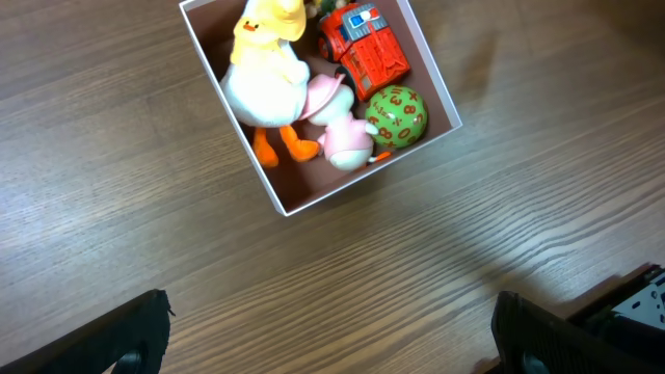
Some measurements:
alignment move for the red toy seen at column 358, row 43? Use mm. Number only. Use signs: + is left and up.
-24, +55
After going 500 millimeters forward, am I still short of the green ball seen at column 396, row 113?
no
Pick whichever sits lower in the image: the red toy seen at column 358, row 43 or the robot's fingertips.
the robot's fingertips
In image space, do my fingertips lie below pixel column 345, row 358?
no
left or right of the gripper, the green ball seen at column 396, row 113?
right
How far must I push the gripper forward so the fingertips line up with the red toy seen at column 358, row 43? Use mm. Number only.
277
